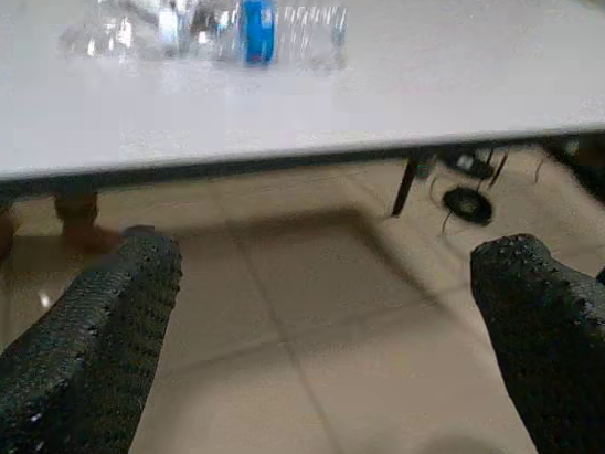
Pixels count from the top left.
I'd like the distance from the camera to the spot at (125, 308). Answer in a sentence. Looking through the camera, the spot at (125, 308) is about 7.0 cm away.
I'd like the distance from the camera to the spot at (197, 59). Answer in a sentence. Looking through the camera, the spot at (197, 59) is about 38.1 cm away.
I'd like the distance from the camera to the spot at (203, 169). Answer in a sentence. Looking through the camera, the spot at (203, 169) is about 27.3 cm away.
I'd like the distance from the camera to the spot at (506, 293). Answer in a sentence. Looking through the camera, the spot at (506, 293) is about 8.9 cm away.
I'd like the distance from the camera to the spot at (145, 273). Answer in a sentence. Looking through the camera, the spot at (145, 273) is about 7.9 cm away.
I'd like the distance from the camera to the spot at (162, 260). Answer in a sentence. Looking through the camera, the spot at (162, 260) is about 8.8 cm away.
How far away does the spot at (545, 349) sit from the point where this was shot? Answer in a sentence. The camera sees the spot at (545, 349) at a depth of 7.6 cm.
